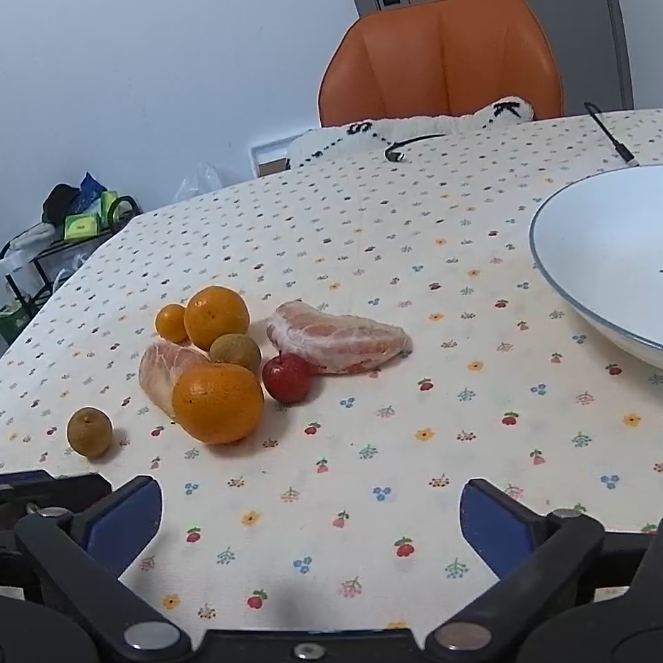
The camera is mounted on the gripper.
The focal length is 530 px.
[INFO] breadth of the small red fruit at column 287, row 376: 2.5 centimetres
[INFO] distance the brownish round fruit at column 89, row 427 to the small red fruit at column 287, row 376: 11.2 centimetres
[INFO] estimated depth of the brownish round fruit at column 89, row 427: 26.9 centimetres
